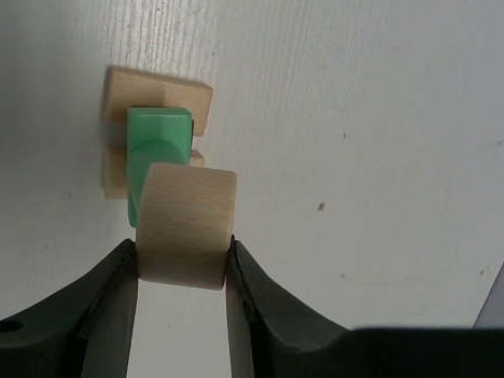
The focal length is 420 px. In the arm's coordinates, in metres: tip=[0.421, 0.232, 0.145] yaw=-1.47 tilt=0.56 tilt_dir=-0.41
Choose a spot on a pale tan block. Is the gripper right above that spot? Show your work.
Pale tan block: pixel (131, 87)
Where the gripper would land: (182, 248)
Offset right in the image ≈ 0.001 m
Offset up in the image ≈ 0.039 m
Image right, in the arm's axes = (cos(yaw), sin(yaw)) = (cos(-1.47), sin(-1.47)) = (0.101, -0.995)
Image up, in the arm's axes = (-sin(yaw), cos(yaw)) = (0.995, 0.101)
Move = offset right * image right + offset up * image up = 0.001 * (0.101, -0.995) + 0.039 * (0.995, 0.101) = (0.039, 0.003) m
Target = tip + move = (0.421, 0.232) + (0.039, 0.003) = (0.460, 0.235) m
Length of the move = sqrt(0.039^2 + 0.003^2) = 0.039 m
Lined up (within 0.02 m)? 0.039 >= 0.02, so no
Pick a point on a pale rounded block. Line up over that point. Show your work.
Pale rounded block: pixel (186, 200)
Where the gripper would land: (182, 248)
Offset right in the image ≈ 0.000 m
Offset up in the image ≈ 0.020 m
Image right, in the arm's axes = (cos(yaw), sin(yaw)) = (cos(-1.47), sin(-1.47)) = (0.101, -0.995)
Image up, in the arm's axes = (-sin(yaw), cos(yaw)) = (0.995, 0.101)
Move = offset right * image right + offset up * image up = 0.000 * (0.101, -0.995) + 0.020 * (0.995, 0.101) = (0.020, 0.002) m
Target = tip + move = (0.421, 0.232) + (0.020, 0.002) = (0.441, 0.234) m
Length of the move = sqrt(0.020^2 + 0.002^2) = 0.02010 m
Lined up before moving (within 0.02 m)? 0.02010 >= 0.02, so no
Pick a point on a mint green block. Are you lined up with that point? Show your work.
Mint green block: pixel (158, 130)
Where the gripper would land: (182, 248)
Offset right in the image ≈ 0.007 m, after correcting for the viewing angle (in raw pixels, the point is left of the landing spot)
Offset up in the image ≈ 0.025 m
Image right, in the arm's axes = (cos(yaw), sin(yaw)) = (cos(-1.47), sin(-1.47)) = (0.101, -0.995)
Image up, in the arm's axes = (-sin(yaw), cos(yaw)) = (0.995, 0.101)
Move = offset right * image right + offset up * image up = 0.007 * (0.101, -0.995) + 0.025 * (0.995, 0.101) = (0.026, -0.004) m
Target = tip + move = (0.421, 0.232) + (0.026, -0.004) = (0.447, 0.228) m
Length of the move = sqrt(0.026^2 + (-0.004)^2) = 0.026 m
Lined up (within 0.02 m)? 0.026 >= 0.02, so no
